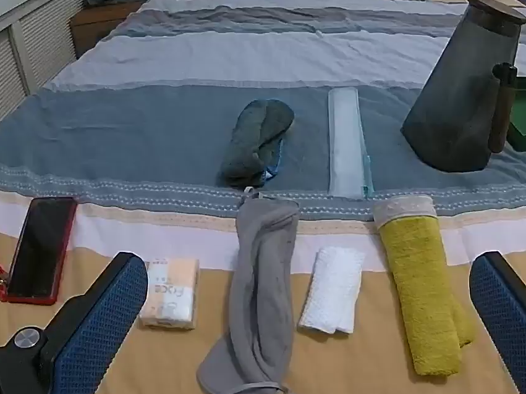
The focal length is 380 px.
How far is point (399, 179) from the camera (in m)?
0.473
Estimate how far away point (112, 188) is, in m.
0.438
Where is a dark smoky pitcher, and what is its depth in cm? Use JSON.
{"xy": [468, 96], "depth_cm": 46.4}
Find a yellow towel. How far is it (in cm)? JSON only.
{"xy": [424, 287], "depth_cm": 31.5}
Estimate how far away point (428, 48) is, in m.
0.854
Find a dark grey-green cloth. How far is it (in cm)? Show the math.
Pixel: (256, 133)
Edge pixels: (231, 136), (280, 152)
Apparent size = √((280 - 231)² + (152 - 136)²) = 52 px
Physical size ≈ 6.7 cm
Distance from the camera = focal length × physical size / apparent size = 380 × 6.7 / 52 = 49.0 cm
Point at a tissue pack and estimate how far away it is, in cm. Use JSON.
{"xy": [171, 293], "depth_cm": 31.5}
